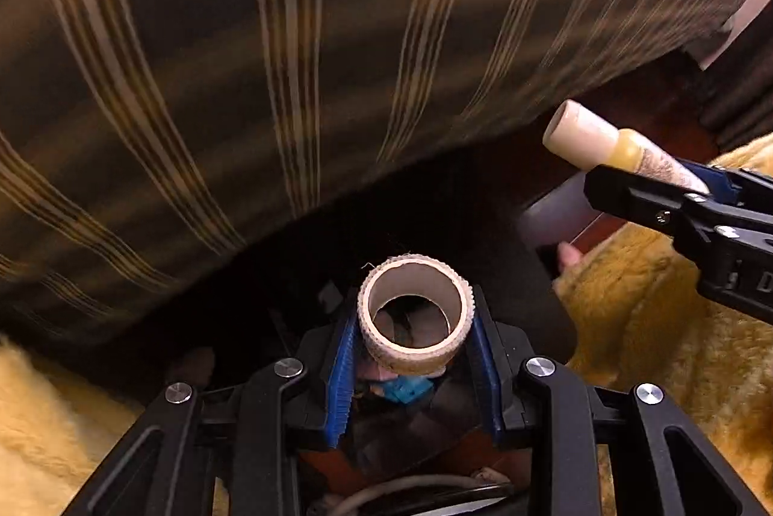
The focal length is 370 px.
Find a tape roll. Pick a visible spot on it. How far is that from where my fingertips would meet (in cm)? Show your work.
Where the fingertips would meet: pixel (414, 301), depth ≈ 13.1 cm
Tape roll: pixel (409, 274), depth ≈ 11.3 cm
Ahead = object depth - fingertip depth = 11.3 - 13.1 = -1.8 cm
Right of the fingertips ≈ -0.1 cm
Down from the fingertips ≈ -1.3 cm
Distance = √(ahead² + right² + down²) = √((-1.8)² + (-0.1)² + (-1.3)²) = 2.2 cm
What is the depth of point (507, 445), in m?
0.062
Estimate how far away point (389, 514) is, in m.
0.226
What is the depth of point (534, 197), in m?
0.517
